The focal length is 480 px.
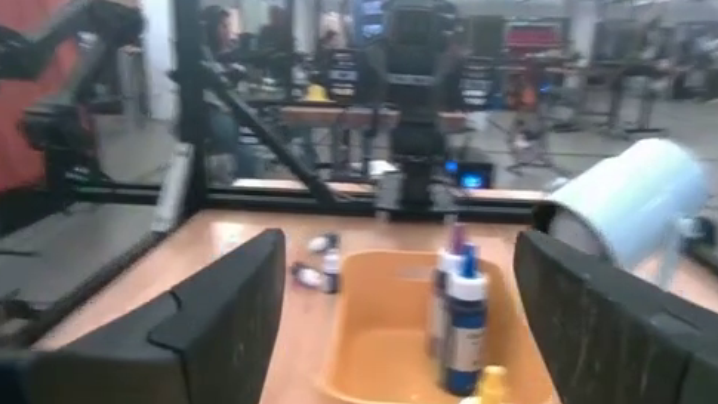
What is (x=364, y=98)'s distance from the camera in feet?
1.747

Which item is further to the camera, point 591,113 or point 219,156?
point 591,113

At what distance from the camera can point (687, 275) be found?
607mm

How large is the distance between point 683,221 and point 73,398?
0.522 metres

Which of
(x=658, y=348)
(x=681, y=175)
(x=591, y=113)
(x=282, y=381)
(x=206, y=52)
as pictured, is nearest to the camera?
(x=658, y=348)

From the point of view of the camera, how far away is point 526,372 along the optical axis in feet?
1.163

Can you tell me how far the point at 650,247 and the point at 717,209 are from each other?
4.023 m

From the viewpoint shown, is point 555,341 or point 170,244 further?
point 170,244

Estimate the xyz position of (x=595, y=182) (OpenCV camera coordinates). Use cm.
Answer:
(23.6, -1.9, 47.2)

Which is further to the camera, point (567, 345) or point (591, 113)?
point (591, 113)

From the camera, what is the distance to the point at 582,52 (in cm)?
407.0

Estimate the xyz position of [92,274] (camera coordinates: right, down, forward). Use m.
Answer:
(-0.309, 0.084, 0.557)

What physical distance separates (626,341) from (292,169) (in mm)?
762

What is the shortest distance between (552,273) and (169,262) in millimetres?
590

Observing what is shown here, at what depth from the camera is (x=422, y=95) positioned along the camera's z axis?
522mm

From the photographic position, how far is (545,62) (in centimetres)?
409.1

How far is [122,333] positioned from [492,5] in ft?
14.552

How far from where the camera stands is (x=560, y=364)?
3.60 inches

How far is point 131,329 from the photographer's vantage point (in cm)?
6.2

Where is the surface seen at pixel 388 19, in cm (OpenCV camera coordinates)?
(3.3, -20.6, 52.8)

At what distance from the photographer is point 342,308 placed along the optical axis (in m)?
0.419

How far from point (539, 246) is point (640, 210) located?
418mm

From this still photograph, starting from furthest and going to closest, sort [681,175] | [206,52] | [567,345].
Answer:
[206,52] > [681,175] > [567,345]
